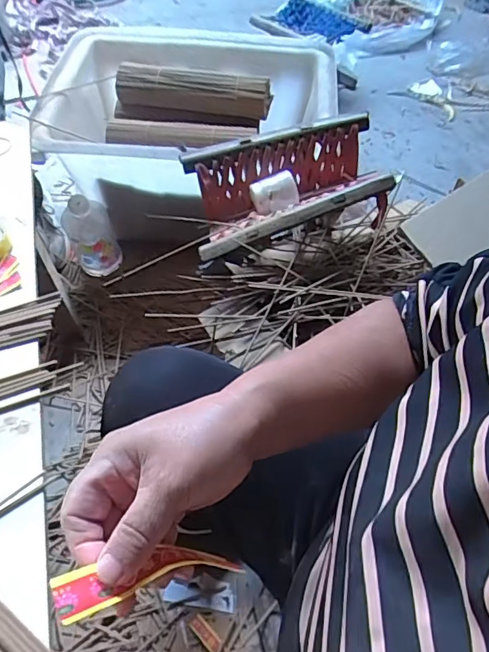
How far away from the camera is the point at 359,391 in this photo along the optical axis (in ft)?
1.10

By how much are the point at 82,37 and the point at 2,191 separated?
71.8cm

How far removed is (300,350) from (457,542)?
0.15 m

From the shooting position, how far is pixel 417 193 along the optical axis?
1285mm

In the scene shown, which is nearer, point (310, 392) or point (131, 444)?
point (131, 444)

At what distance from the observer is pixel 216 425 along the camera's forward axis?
264 millimetres

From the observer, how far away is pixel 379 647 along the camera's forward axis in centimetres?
21.3

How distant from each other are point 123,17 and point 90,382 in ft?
5.17

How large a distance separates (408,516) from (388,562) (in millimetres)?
23

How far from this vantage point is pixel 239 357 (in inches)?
29.17

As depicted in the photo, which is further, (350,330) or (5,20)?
(5,20)

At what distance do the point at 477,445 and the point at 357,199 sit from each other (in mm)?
589

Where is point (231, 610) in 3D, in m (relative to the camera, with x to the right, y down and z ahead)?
(-0.019, 0.423, 0.743)

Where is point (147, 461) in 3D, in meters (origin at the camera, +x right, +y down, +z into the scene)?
(-0.050, 0.070, 0.256)

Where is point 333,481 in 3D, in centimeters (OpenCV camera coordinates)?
(7.7, 13.5, 43.2)

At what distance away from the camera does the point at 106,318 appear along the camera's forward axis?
3.403 ft

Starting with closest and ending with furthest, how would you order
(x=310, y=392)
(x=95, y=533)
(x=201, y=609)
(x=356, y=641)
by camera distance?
(x=356, y=641) → (x=95, y=533) → (x=310, y=392) → (x=201, y=609)

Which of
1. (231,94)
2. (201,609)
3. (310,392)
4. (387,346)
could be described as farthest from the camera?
(231,94)

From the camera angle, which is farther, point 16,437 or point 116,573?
point 16,437

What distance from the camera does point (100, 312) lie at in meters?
1.04

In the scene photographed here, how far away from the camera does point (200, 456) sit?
25.3cm

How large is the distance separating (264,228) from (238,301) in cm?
11.8

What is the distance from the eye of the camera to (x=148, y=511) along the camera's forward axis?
0.796 feet
